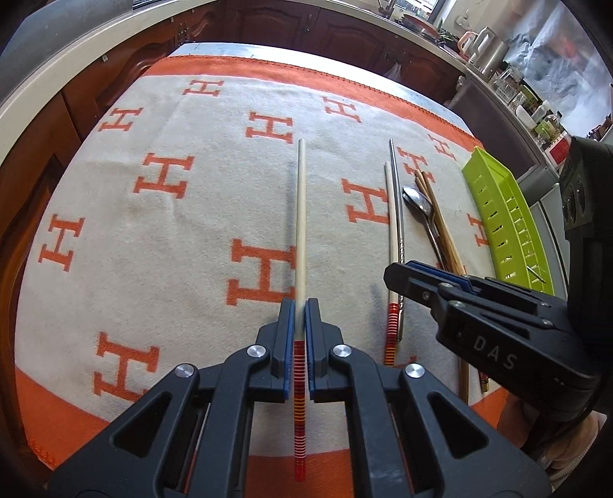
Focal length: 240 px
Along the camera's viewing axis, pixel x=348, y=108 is ten inches out.
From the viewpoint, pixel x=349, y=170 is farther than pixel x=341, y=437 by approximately four inches.
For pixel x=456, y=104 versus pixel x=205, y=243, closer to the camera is pixel x=205, y=243.
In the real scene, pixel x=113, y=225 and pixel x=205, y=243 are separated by three inches, point to point.
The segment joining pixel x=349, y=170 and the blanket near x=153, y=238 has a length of seven inches.
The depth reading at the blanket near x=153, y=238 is five inches.
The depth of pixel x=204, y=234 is six inches.
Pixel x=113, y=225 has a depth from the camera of five inches.
